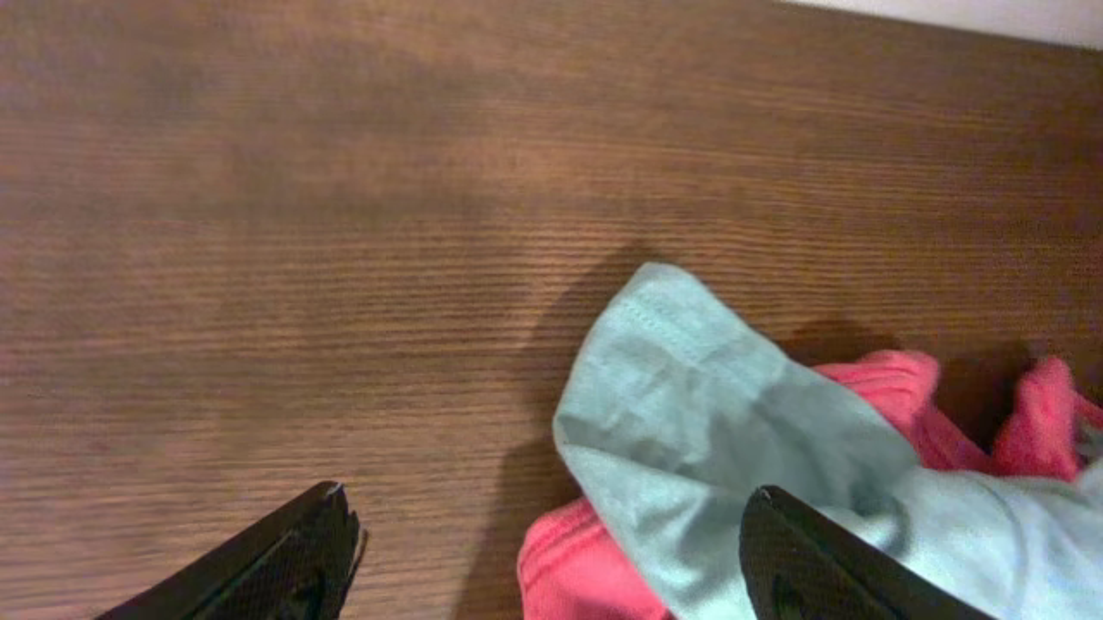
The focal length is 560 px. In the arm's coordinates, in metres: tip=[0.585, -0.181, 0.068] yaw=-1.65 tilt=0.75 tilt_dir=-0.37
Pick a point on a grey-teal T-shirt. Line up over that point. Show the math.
Grey-teal T-shirt: pixel (724, 429)
Going straight down, the gripper lands at: (484, 494)
Gap right in the picture ≈ 0.068 m
Gap up in the picture ≈ 0.018 m
Picture right, in the arm's axes = (cos(yaw), sin(yaw)) = (cos(-1.65), sin(-1.65)) = (-0.079, -0.997)
Picture up, in the arm's axes = (-sin(yaw), cos(yaw)) = (0.997, -0.079)
Move = gap right · picture right + gap up · picture up = 0.068 · (-0.079, -0.997) + 0.018 · (0.997, -0.079) = (0.013, -0.069) m
Goal = tip + move = (0.585, -0.181) + (0.013, -0.069) = (0.598, -0.250) m
Distance to move = √(0.013² + (-0.069)²) = 0.070 m
Lined up to begin with (within 0.02 m)? 0.070 ≥ 0.02, so no
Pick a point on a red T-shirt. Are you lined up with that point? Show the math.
Red T-shirt: pixel (879, 388)
Going straight down, the gripper lands at: (484, 494)
Gap right in the picture ≈ 0.124 m
Gap up in the picture ≈ 0.032 m
Picture right, in the arm's axes = (cos(yaw), sin(yaw)) = (cos(-1.65), sin(-1.65)) = (-0.079, -0.997)
Picture up, in the arm's axes = (-sin(yaw), cos(yaw)) = (0.997, -0.079)
Move = gap right · picture right + gap up · picture up = 0.124 · (-0.079, -0.997) + 0.032 · (0.997, -0.079) = (0.022, -0.126) m
Goal = tip + move = (0.585, -0.181) + (0.022, -0.126) = (0.607, -0.307) m
Distance to move = √(0.022² + (-0.126)²) = 0.128 m
Lined up (within 0.02 m)? 0.128 ≥ 0.02, so no
